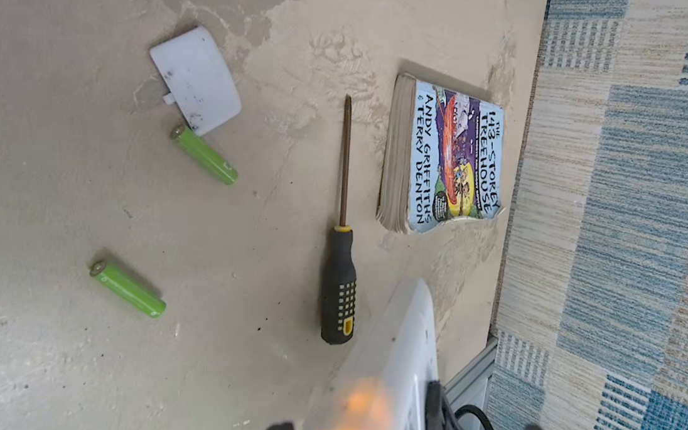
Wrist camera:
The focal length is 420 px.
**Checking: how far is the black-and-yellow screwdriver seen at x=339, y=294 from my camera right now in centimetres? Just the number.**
35.0

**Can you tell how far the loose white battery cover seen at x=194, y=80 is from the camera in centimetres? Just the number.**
24.5

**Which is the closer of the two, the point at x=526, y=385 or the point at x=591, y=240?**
point at x=591, y=240

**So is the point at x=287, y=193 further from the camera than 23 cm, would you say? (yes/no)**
yes

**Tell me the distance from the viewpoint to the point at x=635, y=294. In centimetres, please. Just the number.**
56.9

